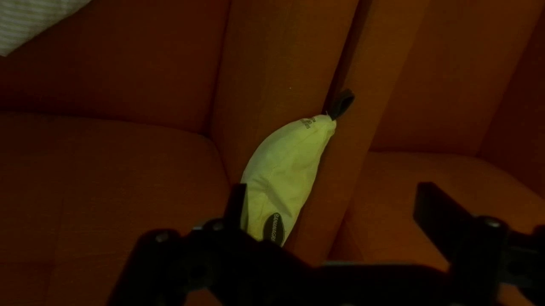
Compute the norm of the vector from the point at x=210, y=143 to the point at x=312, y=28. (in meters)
0.268 meters
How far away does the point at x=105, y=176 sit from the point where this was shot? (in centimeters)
38.3 centimeters
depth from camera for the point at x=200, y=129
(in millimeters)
553 millimeters
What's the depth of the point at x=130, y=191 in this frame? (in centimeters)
37.3 centimeters
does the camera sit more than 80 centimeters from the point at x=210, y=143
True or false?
False
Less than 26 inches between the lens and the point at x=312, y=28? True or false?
True
